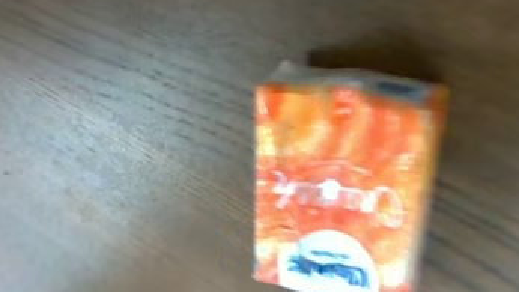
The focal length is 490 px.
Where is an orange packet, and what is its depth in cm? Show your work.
Position in the image: (349, 124)
Edge pixels: (255, 173), (427, 203)
Span in pixels = √((427 - 255)² + (203 - 173)²) = 175 px
Real span ≈ 5.2 cm
Depth = focal length · real span / span in pixels = 490 · 5.2 / 175 = 14.6 cm
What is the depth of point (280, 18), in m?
0.16
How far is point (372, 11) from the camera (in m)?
0.14
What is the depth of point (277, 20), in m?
0.16
